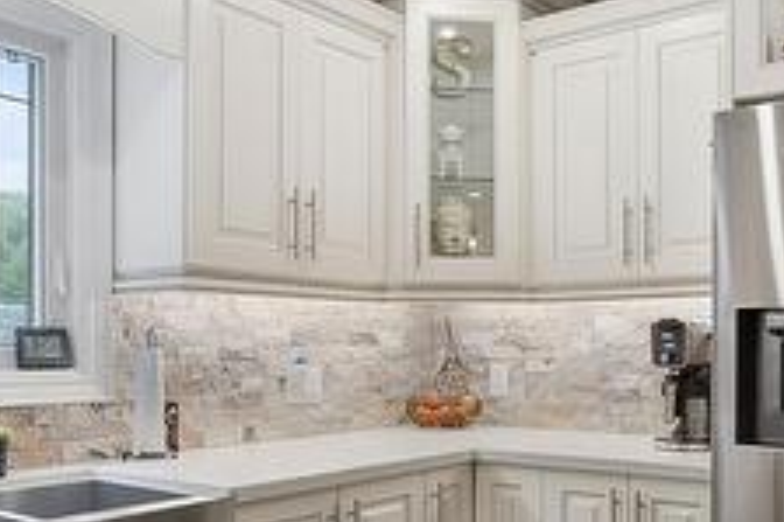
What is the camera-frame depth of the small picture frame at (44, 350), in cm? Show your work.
Edge pixels: (13, 348), (74, 349)
Real size across the view: about 16.6 cm
Size in pixels = sqrt((74 - 13)^2 + (349 - 348)^2) = 61 px
Focal length: about 940 px
Distance = focal length * real size / size in pixels = 940 * 16.6 / 61 = 255.8 cm
